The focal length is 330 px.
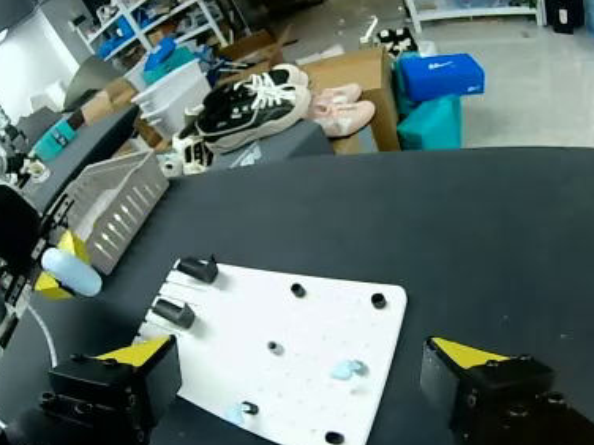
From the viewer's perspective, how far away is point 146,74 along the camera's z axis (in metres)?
2.42

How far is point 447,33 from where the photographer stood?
88.99 inches

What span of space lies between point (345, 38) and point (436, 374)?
3.37 metres

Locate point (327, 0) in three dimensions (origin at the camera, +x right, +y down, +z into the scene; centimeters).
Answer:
(45.9, -340.2, 427.5)

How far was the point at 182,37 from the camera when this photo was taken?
3.24 metres

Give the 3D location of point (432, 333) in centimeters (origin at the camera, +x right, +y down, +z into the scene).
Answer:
(10.9, 9.1, 24.4)

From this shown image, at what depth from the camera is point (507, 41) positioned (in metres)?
1.87

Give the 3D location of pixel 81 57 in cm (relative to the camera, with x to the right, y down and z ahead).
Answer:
(-322.4, -244.7, 375.5)

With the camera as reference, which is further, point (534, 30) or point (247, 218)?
point (534, 30)

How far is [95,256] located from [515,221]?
58.1cm

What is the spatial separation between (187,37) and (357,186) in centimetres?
372.7

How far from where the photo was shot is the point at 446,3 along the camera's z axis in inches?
89.52

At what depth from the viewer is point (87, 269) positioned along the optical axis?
0.23 meters

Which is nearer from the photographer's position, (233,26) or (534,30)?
(534,30)

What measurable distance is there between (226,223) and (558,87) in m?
2.01

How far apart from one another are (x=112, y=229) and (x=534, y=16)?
3.42 meters

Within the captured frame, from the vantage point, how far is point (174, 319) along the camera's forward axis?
1.101 ft

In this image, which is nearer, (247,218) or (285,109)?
(247,218)

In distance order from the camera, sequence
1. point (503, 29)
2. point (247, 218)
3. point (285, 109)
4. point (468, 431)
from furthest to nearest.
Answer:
1. point (503, 29)
2. point (285, 109)
3. point (247, 218)
4. point (468, 431)

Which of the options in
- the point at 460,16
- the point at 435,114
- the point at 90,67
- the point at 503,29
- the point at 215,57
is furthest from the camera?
the point at 90,67

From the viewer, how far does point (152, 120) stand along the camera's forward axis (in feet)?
5.68

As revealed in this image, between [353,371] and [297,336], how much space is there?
0.07 m

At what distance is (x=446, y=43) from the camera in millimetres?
2150
